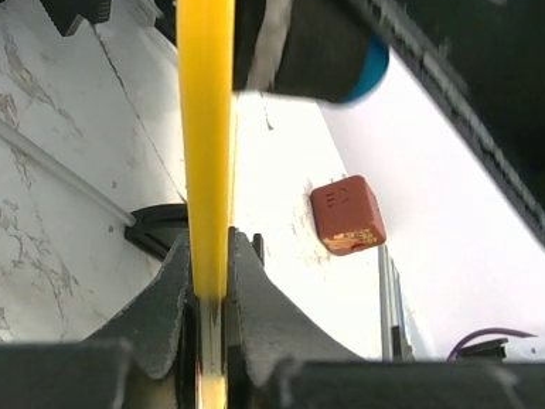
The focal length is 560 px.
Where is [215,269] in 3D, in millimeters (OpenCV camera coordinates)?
(-9, 10, 90)

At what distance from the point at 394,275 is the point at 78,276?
0.76 metres

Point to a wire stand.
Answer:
[29, 143]

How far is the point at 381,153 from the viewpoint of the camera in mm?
882

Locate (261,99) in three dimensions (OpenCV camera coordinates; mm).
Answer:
(-11, -99, 523)

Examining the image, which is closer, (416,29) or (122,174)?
(416,29)

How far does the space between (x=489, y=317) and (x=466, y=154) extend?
0.30 metres

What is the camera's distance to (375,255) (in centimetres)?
82.7

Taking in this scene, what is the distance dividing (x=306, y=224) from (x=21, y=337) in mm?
377

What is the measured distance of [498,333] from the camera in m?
0.99

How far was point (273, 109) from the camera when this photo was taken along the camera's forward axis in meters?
0.56

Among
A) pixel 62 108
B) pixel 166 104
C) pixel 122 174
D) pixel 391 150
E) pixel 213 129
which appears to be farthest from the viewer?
pixel 391 150

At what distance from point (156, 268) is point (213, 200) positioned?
0.633 ft

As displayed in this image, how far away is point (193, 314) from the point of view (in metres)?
0.10

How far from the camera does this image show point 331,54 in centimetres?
8.8

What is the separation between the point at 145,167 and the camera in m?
0.28

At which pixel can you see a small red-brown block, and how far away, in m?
(347, 214), 0.549 m

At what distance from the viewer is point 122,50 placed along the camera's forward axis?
11.53 inches

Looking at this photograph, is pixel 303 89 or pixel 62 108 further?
pixel 62 108
